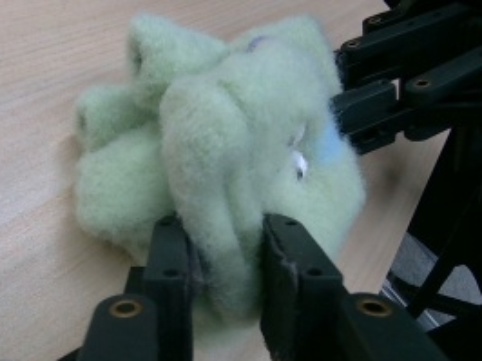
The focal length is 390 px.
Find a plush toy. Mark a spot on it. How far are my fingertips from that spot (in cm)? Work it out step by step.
Where the fingertips would meet: pixel (227, 244), depth: about 11.4 cm
Plush toy: pixel (214, 146), depth: about 8.0 cm
Ahead = object depth - fingertip depth = 8.0 - 11.4 = -3.4 cm
Right of the fingertips: about -0.5 cm
Down from the fingertips: about -2.2 cm
Straight-line distance = sqrt(ahead^2 + right^2 + down^2) = sqrt((-3.4)^2 + (-0.5)^2 + (-2.2)^2) = 4.1 cm
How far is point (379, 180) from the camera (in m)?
0.208
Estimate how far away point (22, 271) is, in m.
0.102
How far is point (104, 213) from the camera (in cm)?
10.3
